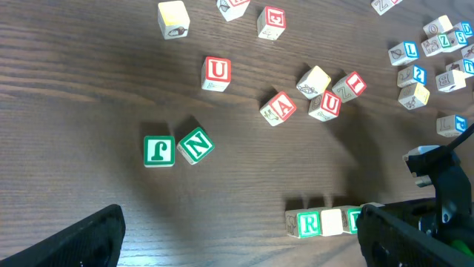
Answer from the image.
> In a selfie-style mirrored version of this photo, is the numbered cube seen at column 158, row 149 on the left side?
no
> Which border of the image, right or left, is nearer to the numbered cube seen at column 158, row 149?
left
